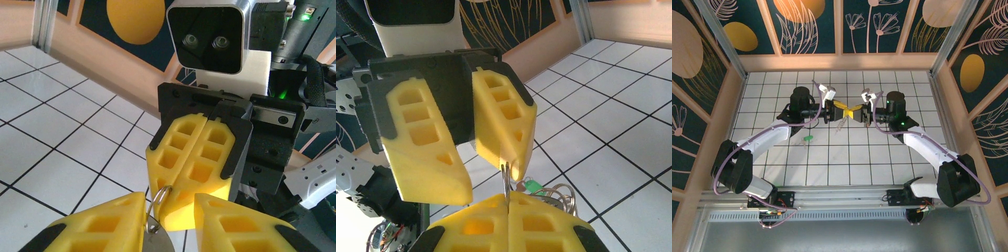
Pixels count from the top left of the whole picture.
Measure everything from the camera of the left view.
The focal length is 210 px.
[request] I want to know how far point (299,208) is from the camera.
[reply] About 0.379 meters.
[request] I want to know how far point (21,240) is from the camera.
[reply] About 0.272 meters.
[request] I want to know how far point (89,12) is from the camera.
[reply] About 0.630 meters.
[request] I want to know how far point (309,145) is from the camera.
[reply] About 0.693 meters.
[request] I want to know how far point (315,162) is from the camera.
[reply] About 0.386 meters.
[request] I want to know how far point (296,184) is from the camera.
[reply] About 0.389 meters.
